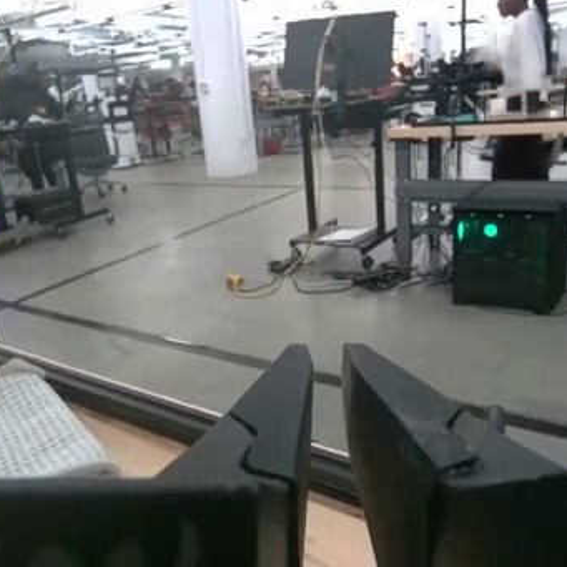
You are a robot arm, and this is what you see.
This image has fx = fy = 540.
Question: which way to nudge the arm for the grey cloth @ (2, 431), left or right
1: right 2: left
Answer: 2: left

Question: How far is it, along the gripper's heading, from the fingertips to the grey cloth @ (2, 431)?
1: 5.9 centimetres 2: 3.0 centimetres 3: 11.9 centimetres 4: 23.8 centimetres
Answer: 4: 23.8 centimetres

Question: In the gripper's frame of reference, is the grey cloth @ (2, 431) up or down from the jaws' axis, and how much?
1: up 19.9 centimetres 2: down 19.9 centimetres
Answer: 2: down 19.9 centimetres

